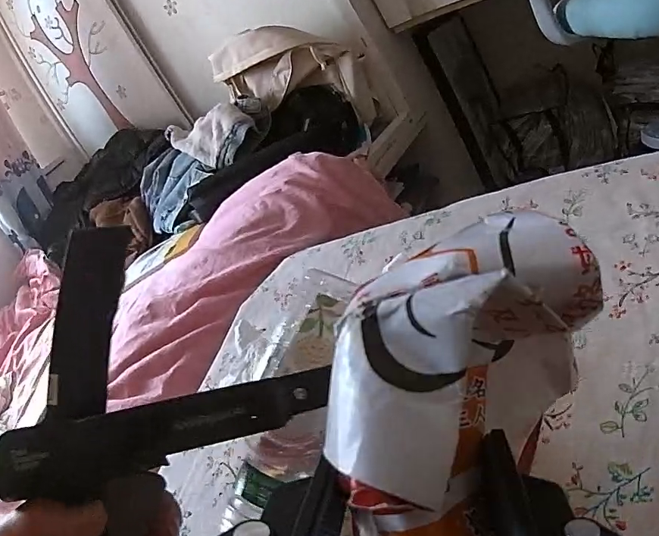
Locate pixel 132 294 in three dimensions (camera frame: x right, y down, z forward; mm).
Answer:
(-338, 35, 749)

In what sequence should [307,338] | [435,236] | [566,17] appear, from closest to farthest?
[307,338], [435,236], [566,17]

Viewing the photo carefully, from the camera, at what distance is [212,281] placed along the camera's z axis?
0.569m

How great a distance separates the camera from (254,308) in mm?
504

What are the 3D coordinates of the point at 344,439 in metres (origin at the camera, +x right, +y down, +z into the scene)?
(0.002, 0.033, 0.086)

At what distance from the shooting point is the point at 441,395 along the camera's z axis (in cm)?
8.2

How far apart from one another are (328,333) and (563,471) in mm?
135

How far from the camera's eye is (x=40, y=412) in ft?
2.012

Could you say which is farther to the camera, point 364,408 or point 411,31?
point 411,31

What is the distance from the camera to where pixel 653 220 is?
27.4 cm

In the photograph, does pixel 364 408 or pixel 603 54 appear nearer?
pixel 364 408

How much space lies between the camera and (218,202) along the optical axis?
87.1cm

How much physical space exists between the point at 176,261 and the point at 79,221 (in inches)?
31.65

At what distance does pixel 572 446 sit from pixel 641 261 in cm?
14.4

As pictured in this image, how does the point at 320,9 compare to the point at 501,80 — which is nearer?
the point at 320,9

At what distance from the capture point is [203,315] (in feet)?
1.761

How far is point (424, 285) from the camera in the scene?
3.72 inches

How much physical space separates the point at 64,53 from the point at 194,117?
645mm

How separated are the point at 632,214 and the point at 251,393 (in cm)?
29.5

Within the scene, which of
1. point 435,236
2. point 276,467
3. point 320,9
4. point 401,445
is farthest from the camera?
point 320,9

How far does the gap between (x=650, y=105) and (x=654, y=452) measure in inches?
45.70

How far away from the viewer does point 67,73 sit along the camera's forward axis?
1.409 m

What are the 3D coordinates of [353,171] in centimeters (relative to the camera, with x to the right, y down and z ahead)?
(3.4, -15.0, 71.7)
